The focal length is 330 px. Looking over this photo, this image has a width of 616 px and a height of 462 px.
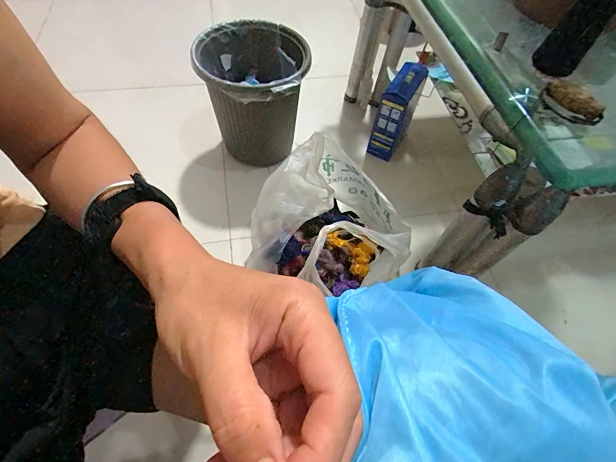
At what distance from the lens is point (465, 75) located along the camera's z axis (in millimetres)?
474

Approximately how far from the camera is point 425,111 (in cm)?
103.6

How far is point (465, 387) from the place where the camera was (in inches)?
5.79

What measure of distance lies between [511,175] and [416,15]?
366 mm

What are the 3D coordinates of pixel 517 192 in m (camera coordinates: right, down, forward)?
(0.298, -0.054, 0.464)

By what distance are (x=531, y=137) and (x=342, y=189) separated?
0.409 meters

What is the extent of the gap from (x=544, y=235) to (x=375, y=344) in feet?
2.830

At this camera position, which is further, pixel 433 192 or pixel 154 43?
pixel 154 43

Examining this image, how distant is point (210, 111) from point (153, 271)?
0.897m

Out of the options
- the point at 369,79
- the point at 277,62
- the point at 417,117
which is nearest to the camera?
the point at 277,62

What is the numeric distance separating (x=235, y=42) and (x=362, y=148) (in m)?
0.426

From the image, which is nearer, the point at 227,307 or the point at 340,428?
the point at 340,428

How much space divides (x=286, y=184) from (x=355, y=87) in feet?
1.925

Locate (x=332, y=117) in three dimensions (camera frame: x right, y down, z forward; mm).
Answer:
(75, -350, 1004)

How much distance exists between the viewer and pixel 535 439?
0.436 ft

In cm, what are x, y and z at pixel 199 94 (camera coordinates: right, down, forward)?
(-31.7, -39.8, 94.7)

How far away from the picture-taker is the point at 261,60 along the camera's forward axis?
791 mm

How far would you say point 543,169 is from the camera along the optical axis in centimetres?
41.7

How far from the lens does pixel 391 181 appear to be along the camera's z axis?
0.927 meters

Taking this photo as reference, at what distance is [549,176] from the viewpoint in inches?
16.46

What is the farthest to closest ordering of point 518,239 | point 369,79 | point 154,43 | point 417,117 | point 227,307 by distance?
point 154,43
point 417,117
point 369,79
point 518,239
point 227,307

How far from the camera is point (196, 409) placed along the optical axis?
0.284m

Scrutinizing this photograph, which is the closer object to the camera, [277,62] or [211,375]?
[211,375]
